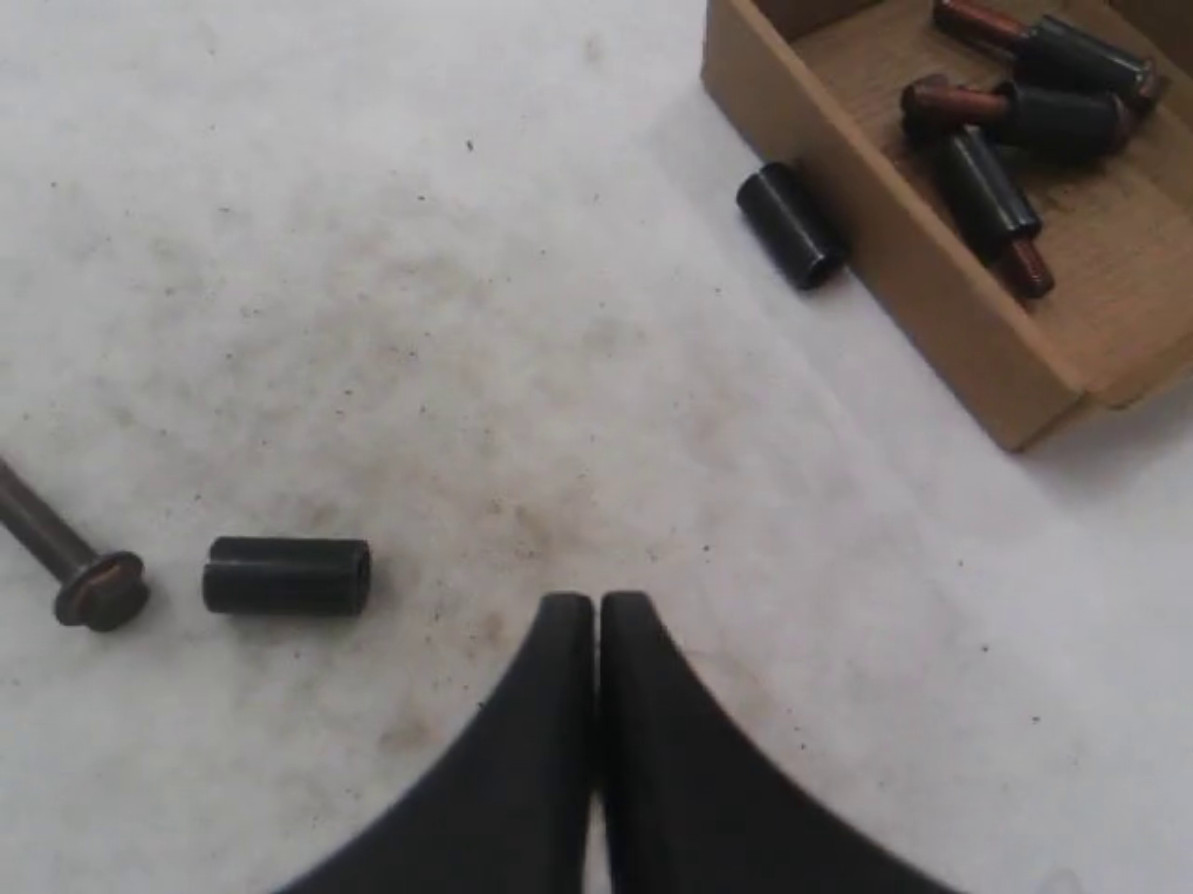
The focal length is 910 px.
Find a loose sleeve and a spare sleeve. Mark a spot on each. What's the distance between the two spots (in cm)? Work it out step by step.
Loose sleeve: pixel (287, 578), depth ≈ 20.5 cm
Spare sleeve: pixel (789, 224), depth ≈ 25.2 cm
Gap in the image plane ≈ 15.1 cm
Depth gap = 25.2 − 20.5 = 4.7 cm
Total distance = √(gap in the image plane² + depth gap²) = √(15.1² + 4.7²) = 15.8 cm
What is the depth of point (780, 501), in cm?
23.4
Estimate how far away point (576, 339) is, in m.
0.25
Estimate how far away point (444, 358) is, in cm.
24.6
